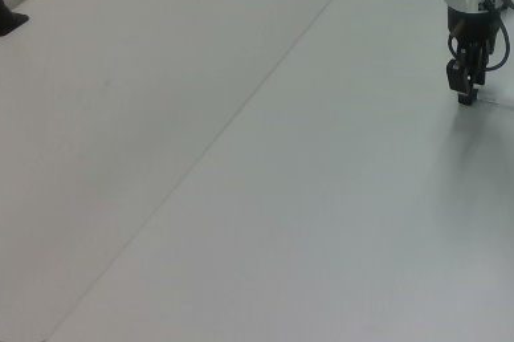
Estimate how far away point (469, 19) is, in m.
1.094
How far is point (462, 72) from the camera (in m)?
1.121
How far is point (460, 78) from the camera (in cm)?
113.5
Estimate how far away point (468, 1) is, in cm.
106.7
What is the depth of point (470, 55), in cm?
113.4
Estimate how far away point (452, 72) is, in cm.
113.2
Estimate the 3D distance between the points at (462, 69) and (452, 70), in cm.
1.6
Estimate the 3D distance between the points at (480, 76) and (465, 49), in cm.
11.5
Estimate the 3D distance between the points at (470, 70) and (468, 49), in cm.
4.6
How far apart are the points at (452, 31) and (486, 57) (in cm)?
9.8
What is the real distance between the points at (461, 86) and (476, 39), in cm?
8.1
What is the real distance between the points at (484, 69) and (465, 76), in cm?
9.8
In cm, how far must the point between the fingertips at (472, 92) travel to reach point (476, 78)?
2.5
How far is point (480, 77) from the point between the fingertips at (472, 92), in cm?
2.7
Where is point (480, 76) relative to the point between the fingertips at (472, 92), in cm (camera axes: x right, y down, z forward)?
1.3, -2.4, 0.4
